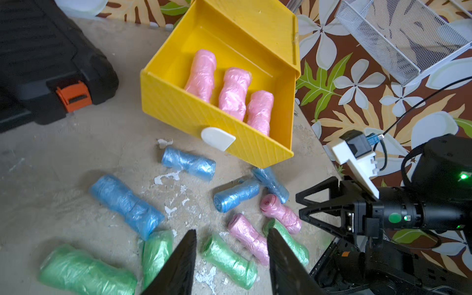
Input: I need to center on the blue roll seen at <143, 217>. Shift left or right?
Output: left
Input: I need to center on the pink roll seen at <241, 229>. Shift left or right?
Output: right
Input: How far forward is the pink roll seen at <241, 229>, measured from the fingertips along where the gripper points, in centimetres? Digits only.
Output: 15.2
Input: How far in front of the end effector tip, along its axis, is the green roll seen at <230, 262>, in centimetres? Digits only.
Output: 10.5
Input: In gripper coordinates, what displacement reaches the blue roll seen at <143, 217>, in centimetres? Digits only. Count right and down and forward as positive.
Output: [-13.6, 11.5, 11.3]
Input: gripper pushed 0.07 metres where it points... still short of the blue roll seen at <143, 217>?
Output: yes
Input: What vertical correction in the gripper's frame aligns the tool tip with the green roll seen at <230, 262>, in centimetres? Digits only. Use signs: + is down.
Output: 20.9
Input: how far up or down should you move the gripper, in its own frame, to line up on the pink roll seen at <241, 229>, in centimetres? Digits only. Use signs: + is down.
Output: 19.1
